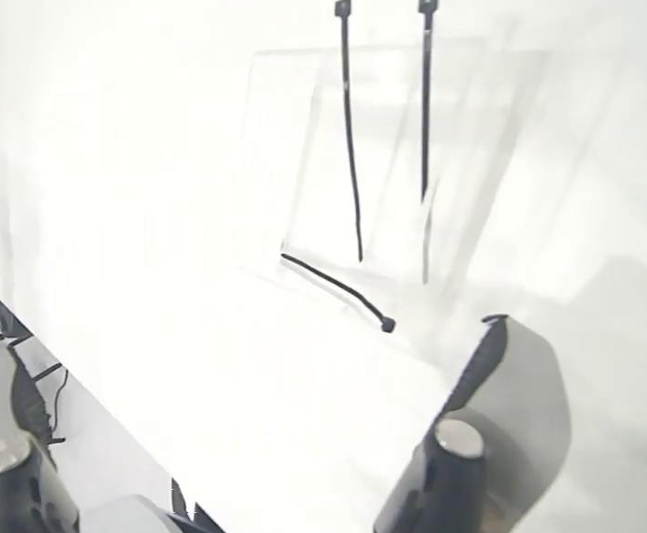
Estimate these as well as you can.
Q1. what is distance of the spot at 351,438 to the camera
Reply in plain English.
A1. As far as I can tell, the spot at 351,438 is 21.3 cm from the camera.

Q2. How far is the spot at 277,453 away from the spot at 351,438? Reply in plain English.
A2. The vector from the spot at 277,453 to the spot at 351,438 has a length of 5.8 cm.

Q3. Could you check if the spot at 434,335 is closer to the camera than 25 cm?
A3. Yep.

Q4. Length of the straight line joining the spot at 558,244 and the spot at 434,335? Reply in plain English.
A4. Measured in 3D, the distance from the spot at 558,244 to the spot at 434,335 is 5.4 cm.

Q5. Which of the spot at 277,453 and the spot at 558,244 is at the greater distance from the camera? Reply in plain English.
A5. When the spot at 277,453 and the spot at 558,244 are compared by camera distance, the farther is the spot at 277,453.

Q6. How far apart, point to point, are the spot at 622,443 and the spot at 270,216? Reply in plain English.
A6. The spot at 622,443 and the spot at 270,216 are 17.6 cm apart.

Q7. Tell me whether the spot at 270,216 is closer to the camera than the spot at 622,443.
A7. Nope.

